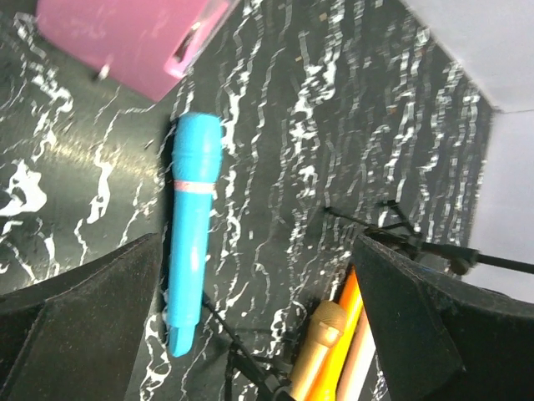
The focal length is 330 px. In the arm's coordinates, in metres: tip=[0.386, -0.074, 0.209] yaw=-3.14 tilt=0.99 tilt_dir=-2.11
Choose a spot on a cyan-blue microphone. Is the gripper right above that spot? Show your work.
Cyan-blue microphone: at (197, 152)
Going straight down, the gripper lands at: (128, 210)
Offset right in the picture ≈ 0.046 m
Offset up in the picture ≈ 0.052 m
Picture right, in the arm's axes = (cos(yaw), sin(yaw)) = (cos(-3.14), sin(-3.14)) = (-1.000, -0.002)
Picture up, in the arm's axes = (-sin(yaw), cos(yaw)) = (0.002, -1.000)
Move = offset right × picture right + offset up × picture up = 0.046 × (-1.000, -0.002) + 0.052 × (0.002, -1.000) = (-0.046, -0.052) m
Goal = tip + move = (0.386, -0.074) + (-0.046, -0.052) = (0.340, -0.126) m
Distance to move = √((-0.046)² + (-0.052)²) = 0.069 m
Lined up (within 0.02 m)? 0.069 ≥ 0.02, so no
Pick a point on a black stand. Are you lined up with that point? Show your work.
Black stand: at (462, 258)
Going straight down, the gripper lands at: (128, 210)
Offset right in the picture ≈ 0.321 m
Offset up in the picture ≈ -0.060 m
Picture right, in the arm's axes = (cos(yaw), sin(yaw)) = (cos(-3.14), sin(-3.14)) = (-1.000, -0.002)
Picture up, in the arm's axes = (-sin(yaw), cos(yaw)) = (0.002, -1.000)
Move = offset right × picture right + offset up × picture up = 0.321 × (-1.000, -0.002) + (-0.060) × (0.002, -1.000) = (-0.321, 0.059) m
Goal = tip + move = (0.386, -0.074) + (-0.321, 0.059) = (0.065, -0.015) m
Distance to move = √((-0.321)² + 0.059²) = 0.326 m
Lined up (within 0.02 m)? 0.326 ≥ 0.02, so no
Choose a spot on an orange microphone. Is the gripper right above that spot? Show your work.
Orange microphone: at (323, 388)
Going straight down, the gripper lands at: (128, 210)
Offset right in the picture ≈ 0.239 m
Offset up in the picture ≈ -0.252 m
Picture right, in the arm's axes = (cos(yaw), sin(yaw)) = (cos(-3.14), sin(-3.14)) = (-1.000, -0.002)
Picture up, in the arm's axes = (-sin(yaw), cos(yaw)) = (0.002, -1.000)
Move = offset right × picture right + offset up × picture up = 0.239 × (-1.000, -0.002) + (-0.252) × (0.002, -1.000) = (-0.240, 0.252) m
Goal = tip + move = (0.386, -0.074) + (-0.240, 0.252) = (0.146, 0.178) m
Distance to move = √((-0.240)² + 0.252²) = 0.348 m
Lined up (within 0.02 m)? 0.348 ≥ 0.02, so no
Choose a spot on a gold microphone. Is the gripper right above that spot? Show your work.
Gold microphone: at (329, 317)
Going straight down, the gripper lands at: (128, 210)
Offset right in the picture ≈ 0.242 m
Offset up in the picture ≈ -0.152 m
Picture right, in the arm's axes = (cos(yaw), sin(yaw)) = (cos(-3.14), sin(-3.14)) = (-1.000, -0.002)
Picture up, in the arm's axes = (-sin(yaw), cos(yaw)) = (0.002, -1.000)
Move = offset right × picture right + offset up × picture up = 0.242 × (-1.000, -0.002) + (-0.152) × (0.002, -1.000) = (-0.242, 0.152) m
Goal = tip + move = (0.386, -0.074) + (-0.242, 0.152) = (0.144, 0.078) m
Distance to move = √((-0.242)² + 0.152²) = 0.286 m
Lined up (within 0.02 m)? 0.286 ≥ 0.02, so no
